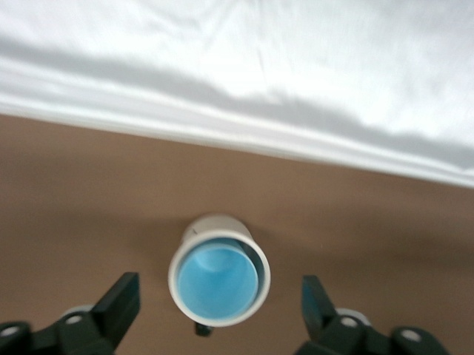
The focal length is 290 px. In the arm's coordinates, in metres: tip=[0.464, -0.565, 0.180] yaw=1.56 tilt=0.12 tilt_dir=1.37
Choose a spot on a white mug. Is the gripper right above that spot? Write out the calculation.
White mug: at (215, 222)
Going straight down, the gripper lands at: (215, 235)
Offset right in the picture ~ 0.002 m
Offset up in the picture ~ 0.004 m
Picture right, in the arm's axes = (cos(yaw), sin(yaw)) = (cos(1.56), sin(1.56)) = (0.011, 1.000)
Picture up, in the arm's axes = (-sin(yaw), cos(yaw)) = (-1.000, 0.011)
Move = offset right * picture right + offset up * picture up = 0.002 * (0.011, 1.000) + 0.004 * (-1.000, 0.011) = (-0.004, 0.002) m
Goal = tip + move = (0.464, -0.565) + (-0.004, 0.002) = (0.460, -0.563) m
Length of the move = sqrt((-0.004)**2 + 0.002**2) = 0.004 m
Lined up (within 0.02 m)? 0.004 < 0.02, so yes
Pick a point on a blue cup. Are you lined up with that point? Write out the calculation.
Blue cup: at (217, 282)
Going straight down, the gripper lands at: (215, 235)
Offset right in the picture ~ 0.002 m
Offset up in the picture ~ -0.063 m
Picture right, in the arm's axes = (cos(yaw), sin(yaw)) = (cos(1.56), sin(1.56)) = (0.011, 1.000)
Picture up, in the arm's axes = (-sin(yaw), cos(yaw)) = (-1.000, 0.011)
Move = offset right * picture right + offset up * picture up = 0.002 * (0.011, 1.000) + (-0.063) * (-1.000, 0.011) = (0.063, 0.001) m
Goal = tip + move = (0.464, -0.565) + (0.063, 0.001) = (0.527, -0.564) m
Length of the move = sqrt(0.063**2 + 0.001**2) = 0.063 m
Lined up (within 0.02 m)? 0.063 >= 0.02, so no
